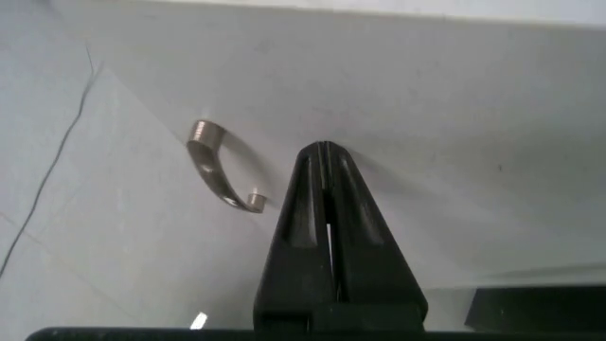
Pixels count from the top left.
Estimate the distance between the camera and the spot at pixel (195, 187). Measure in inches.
About 37.1 inches
